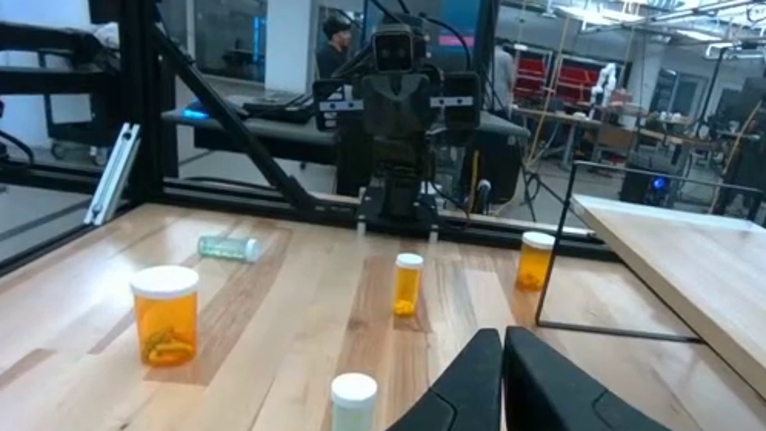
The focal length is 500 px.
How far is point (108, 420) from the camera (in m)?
0.315
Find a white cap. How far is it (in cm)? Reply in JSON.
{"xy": [163, 282], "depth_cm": 36.0}
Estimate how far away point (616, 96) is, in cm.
452.5
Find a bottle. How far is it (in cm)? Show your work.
Pixel: (219, 247)
Edge pixels: (198, 246), (258, 251)
Span in the image = sqrt((258 - 198)**2 + (251 - 246)**2) = 60 px
Physical span ~ 7.2 cm
Depth = focal length * physical span / span in the image = 500 * 7.2 / 60 = 60.0 cm
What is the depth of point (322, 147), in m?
1.101
